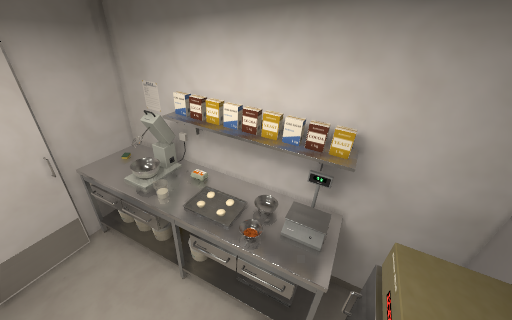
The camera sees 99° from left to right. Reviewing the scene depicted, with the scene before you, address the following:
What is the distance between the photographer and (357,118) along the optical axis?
1517 millimetres

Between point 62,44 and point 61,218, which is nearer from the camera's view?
point 62,44

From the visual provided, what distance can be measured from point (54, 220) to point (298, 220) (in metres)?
2.30

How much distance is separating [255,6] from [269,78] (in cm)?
47.0

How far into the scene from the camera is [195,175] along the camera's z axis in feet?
7.07

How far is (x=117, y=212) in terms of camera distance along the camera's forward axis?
2673 millimetres

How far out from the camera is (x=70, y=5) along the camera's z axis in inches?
73.13

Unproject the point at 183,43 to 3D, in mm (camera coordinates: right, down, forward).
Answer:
(-612, -983, 1862)

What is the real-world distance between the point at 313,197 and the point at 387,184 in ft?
1.78

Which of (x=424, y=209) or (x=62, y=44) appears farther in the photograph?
(x=62, y=44)

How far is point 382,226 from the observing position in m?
1.78

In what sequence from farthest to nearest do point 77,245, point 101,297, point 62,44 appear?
point 77,245 → point 101,297 → point 62,44

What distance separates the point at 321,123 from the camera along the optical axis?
148.1 cm

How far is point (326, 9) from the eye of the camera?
52.33 inches

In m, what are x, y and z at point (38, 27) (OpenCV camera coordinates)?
(-1.697, -1.034, 1.721)

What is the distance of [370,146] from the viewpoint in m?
1.56

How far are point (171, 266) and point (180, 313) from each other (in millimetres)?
496

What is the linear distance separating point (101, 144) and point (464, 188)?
321.5 centimetres

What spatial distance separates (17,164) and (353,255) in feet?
9.65

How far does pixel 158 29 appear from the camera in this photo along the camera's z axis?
75.20 inches

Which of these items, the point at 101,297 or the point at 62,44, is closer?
the point at 62,44

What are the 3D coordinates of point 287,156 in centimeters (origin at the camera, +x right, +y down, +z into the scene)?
(27.0, -3.0, 189.3)

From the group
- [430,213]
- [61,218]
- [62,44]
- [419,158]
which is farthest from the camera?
[61,218]
